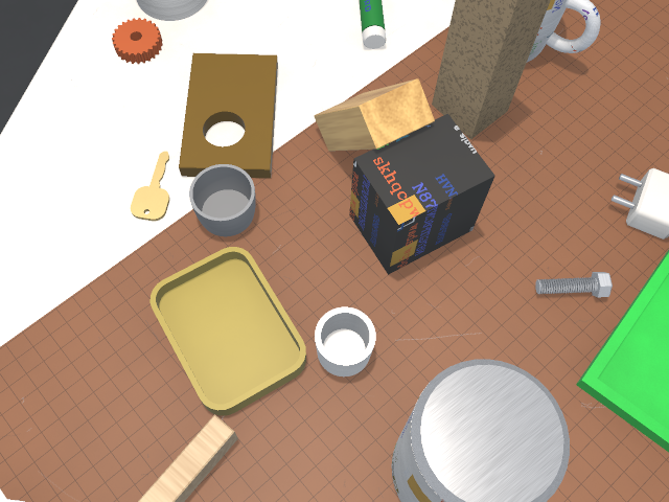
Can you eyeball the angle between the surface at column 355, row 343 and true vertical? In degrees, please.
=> 89°
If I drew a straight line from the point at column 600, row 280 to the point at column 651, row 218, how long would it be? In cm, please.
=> 5.9 centimeters
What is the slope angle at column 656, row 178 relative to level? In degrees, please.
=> 1°
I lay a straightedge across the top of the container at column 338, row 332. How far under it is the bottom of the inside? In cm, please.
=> 2.7 centimeters
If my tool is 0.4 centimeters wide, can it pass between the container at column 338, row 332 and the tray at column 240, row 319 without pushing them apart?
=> Yep
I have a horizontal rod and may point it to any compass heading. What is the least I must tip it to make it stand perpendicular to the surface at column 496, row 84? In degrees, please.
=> 0°
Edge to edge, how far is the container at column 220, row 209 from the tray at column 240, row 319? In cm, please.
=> 1.3 centimeters
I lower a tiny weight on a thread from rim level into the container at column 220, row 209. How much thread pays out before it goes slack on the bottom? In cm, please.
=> 2.6 centimeters
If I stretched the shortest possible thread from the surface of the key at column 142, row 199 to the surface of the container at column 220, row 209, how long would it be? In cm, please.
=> 2.2 centimeters
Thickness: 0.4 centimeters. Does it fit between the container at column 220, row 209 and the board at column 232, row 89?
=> Yep
